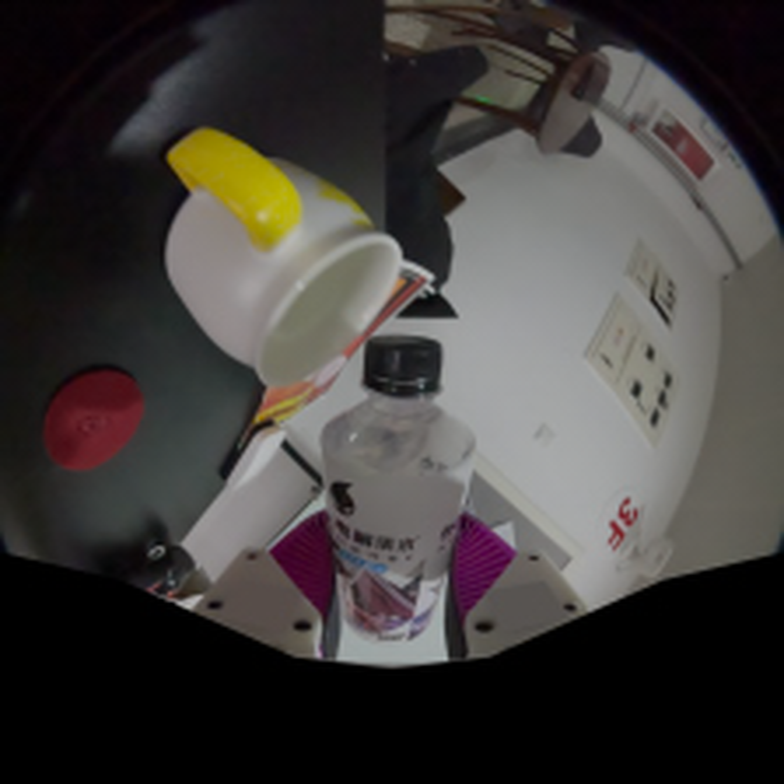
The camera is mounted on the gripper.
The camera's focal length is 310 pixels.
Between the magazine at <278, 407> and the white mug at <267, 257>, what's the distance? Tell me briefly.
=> 0.334 meters
